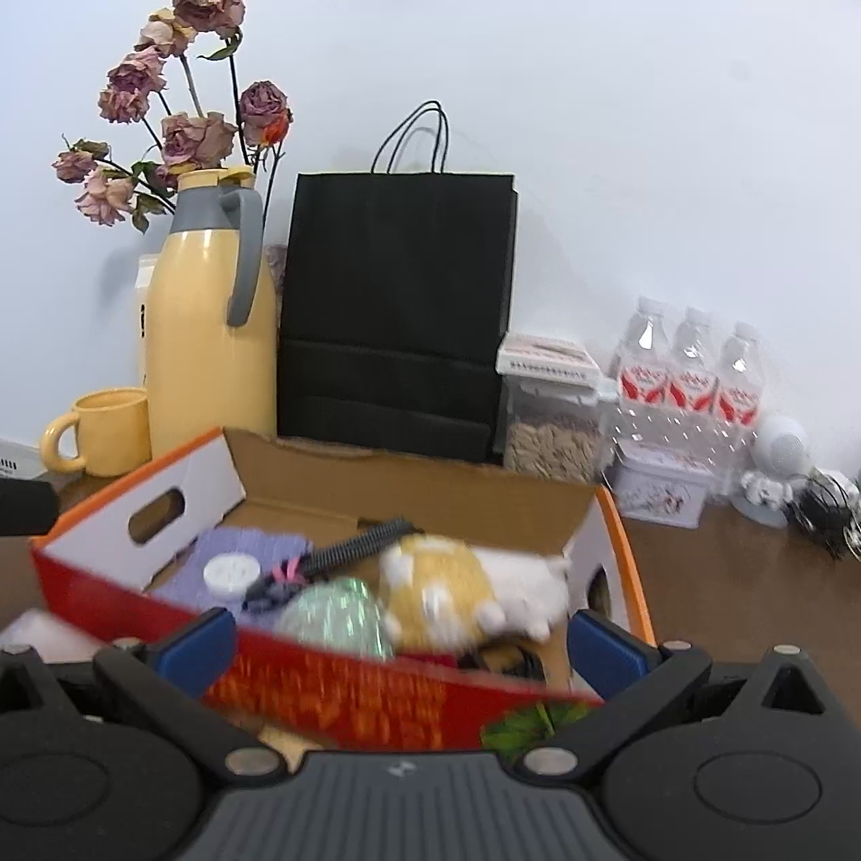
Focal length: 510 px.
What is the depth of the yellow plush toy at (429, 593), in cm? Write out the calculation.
True size ~ 5.7 cm
Edges: (380, 594), (493, 592)
Size in pixels = sqrt((493 - 380)**2 + (594 - 592)**2) = 113 px
Distance from the camera = focal length * true size / size in pixels = 510 * 5.7 / 113 = 25.7 cm
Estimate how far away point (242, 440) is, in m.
0.43
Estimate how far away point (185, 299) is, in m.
0.41
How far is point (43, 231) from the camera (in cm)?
72.4
